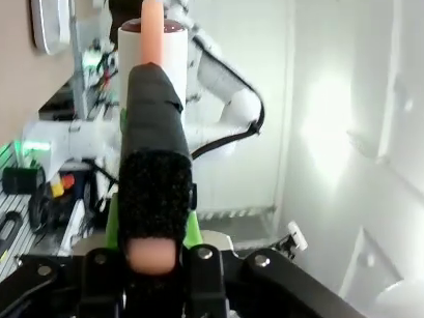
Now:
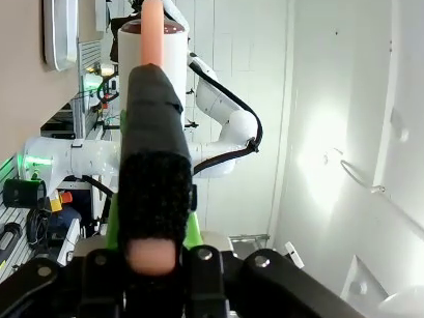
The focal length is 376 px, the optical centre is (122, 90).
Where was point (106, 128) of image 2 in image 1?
[108, 105]
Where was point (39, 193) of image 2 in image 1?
[39, 179]
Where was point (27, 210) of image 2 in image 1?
[28, 197]
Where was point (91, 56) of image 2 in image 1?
[89, 33]
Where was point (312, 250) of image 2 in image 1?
[319, 220]
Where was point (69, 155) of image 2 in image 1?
[68, 140]
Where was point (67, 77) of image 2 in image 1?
[62, 59]
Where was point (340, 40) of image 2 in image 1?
[341, 9]
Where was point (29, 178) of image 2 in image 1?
[28, 165]
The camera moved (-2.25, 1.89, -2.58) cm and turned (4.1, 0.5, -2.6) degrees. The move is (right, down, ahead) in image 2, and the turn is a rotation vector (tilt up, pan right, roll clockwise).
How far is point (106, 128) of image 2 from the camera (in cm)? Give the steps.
Match in image 1: (108, 105)
Lens distortion: small
With the camera's turn undone = (108, 105) rotated by (-4.1, -0.5, 2.6) degrees = (103, 131)
Disparity in x = 103 - 106 = -3 px, too small to triangulate
Depth by eye ≈ 296.2 cm
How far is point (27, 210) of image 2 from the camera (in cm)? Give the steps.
Match in image 1: (28, 197)
Lens distortion: too large to triangulate
Depth by eye ≈ 112.6 cm
